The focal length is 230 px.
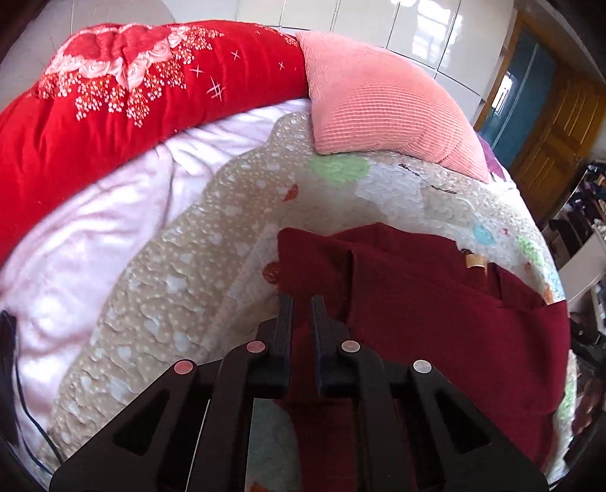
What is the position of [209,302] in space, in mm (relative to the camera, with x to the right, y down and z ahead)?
(-70, 42, 168)

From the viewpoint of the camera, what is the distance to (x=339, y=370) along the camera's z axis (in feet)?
0.224

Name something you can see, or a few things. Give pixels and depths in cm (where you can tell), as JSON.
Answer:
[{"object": "tan neck label", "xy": [476, 261], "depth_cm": 22.8}, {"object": "dark red garment", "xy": [435, 325], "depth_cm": 15.7}, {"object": "patchwork quilt", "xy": [181, 287], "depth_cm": 16.7}, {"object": "red flowered duvet", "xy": [125, 91]}]

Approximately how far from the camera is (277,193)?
26.1 centimetres

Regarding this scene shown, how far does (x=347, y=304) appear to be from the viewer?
157 mm

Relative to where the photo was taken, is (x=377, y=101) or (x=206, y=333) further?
(x=377, y=101)

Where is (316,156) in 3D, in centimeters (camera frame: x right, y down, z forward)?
(2.4, -13.1, 31.5)

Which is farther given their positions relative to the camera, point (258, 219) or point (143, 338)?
point (258, 219)

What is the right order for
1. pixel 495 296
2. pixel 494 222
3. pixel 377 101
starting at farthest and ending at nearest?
pixel 494 222 → pixel 377 101 → pixel 495 296

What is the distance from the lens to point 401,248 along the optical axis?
208mm

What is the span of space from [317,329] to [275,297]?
0.337ft

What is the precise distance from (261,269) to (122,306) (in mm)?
123

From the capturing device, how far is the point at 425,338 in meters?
0.149

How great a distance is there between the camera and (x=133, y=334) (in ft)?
0.432

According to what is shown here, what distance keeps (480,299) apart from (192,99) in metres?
0.434

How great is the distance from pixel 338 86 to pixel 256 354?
361 mm

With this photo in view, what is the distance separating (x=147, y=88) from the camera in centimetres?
19.0

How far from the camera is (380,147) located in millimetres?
329
